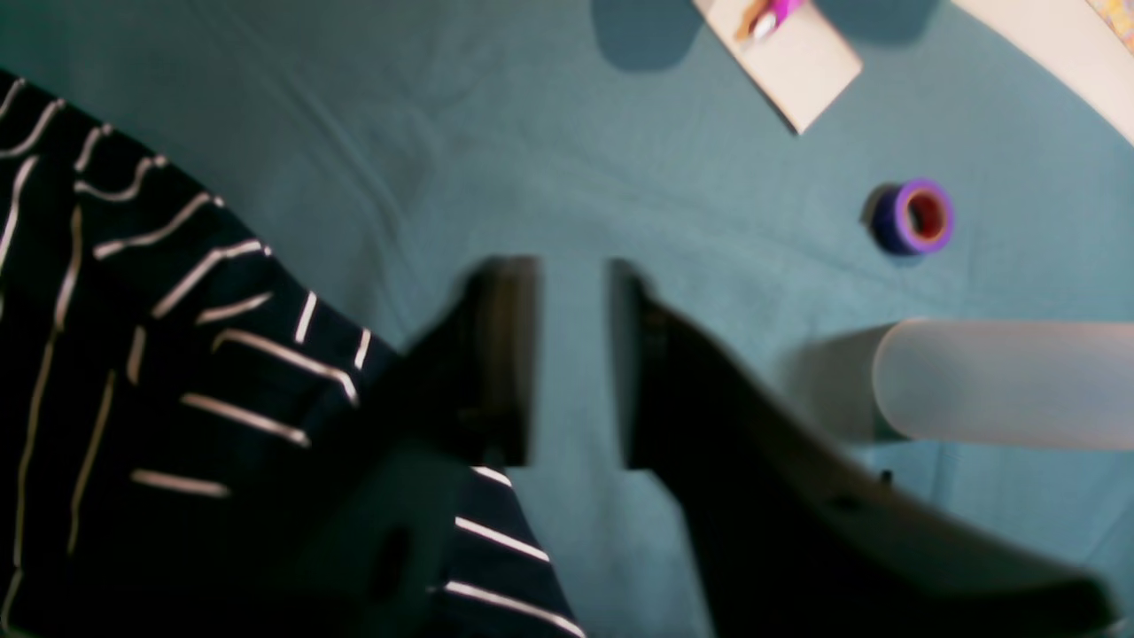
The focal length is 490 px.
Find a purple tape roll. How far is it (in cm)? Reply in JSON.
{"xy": [911, 224], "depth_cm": 33.4}
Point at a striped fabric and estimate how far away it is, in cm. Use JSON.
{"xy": [187, 370], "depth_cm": 20.4}
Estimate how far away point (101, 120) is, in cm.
21.0
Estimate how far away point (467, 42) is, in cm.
26.0
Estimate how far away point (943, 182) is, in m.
0.356
